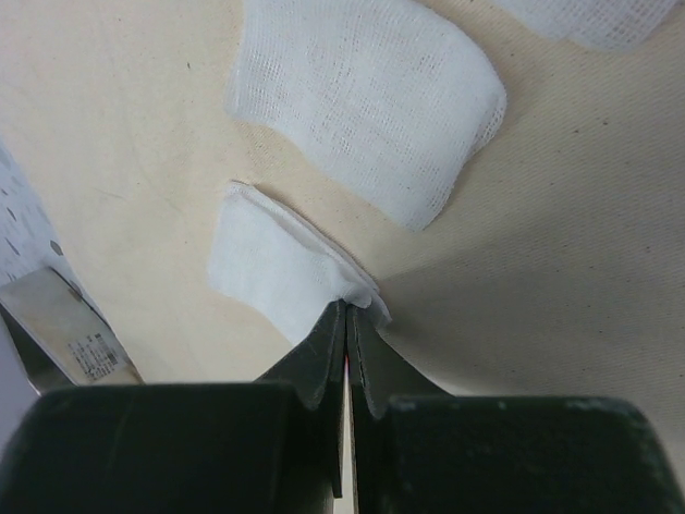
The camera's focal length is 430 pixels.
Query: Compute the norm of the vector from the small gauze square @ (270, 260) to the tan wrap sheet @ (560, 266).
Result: Best guess: 9.6 cm.
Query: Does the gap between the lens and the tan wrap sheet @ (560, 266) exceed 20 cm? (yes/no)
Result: No.
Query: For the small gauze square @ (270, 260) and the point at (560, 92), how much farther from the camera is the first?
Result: 7.6 cm behind.
